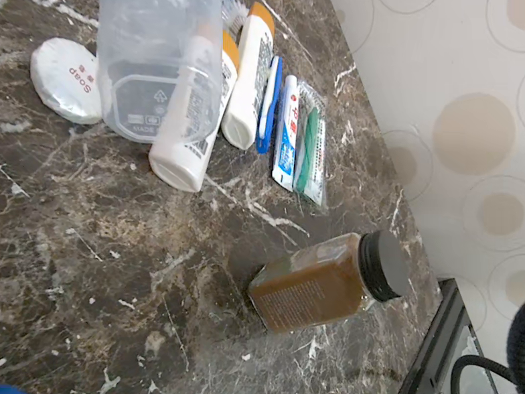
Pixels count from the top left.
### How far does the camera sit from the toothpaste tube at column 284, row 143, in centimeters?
40.3 cm

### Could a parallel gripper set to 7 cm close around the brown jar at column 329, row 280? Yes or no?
yes

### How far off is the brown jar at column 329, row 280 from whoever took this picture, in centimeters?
29.2 cm

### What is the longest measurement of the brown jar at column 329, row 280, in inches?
4.3 in

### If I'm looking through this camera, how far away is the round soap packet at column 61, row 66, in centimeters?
24.7 cm

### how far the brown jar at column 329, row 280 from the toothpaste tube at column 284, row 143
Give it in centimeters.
15.6 cm

